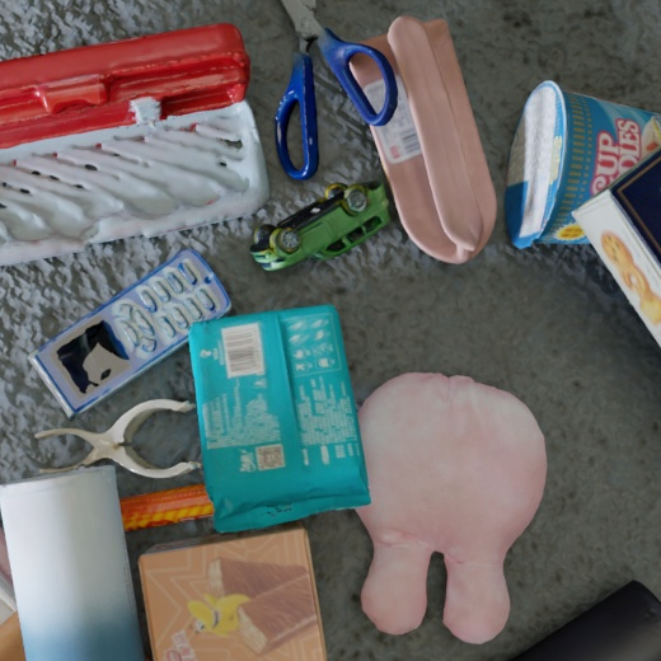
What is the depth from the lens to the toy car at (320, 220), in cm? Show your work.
Opposite edges: (256, 263), (386, 187)
True span parallel to the image plane ~ 9.2 cm
Span in the image = sqrt((386 - 256)**2 + (263 - 187)**2) = 151 px
Focal length ~ 1170 px
Distance from the camera = focal length * true span / span in the image = 1170 * 9.2 / 151 = 71.3 cm
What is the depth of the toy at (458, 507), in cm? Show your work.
Opposite edges: (465, 375), (465, 642)
True span parallel to the image plane ~ 16.0 cm
Span in the image = 642 - 375 = 267 px
Distance from the camera = focal length * true span / span in the image = 1170 * 16.0 / 267 = 70.1 cm
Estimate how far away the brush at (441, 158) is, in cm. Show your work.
Opposite edges: (396, 18), (464, 262)
True span parallel to the image plane ~ 15.3 cm
Span in the image = sqrt((464 - 396)**2 + (262 - 18)**2) = 253 px
Distance from the camera = focal length * true span / span in the image = 1170 * 15.3 / 253 = 70.8 cm
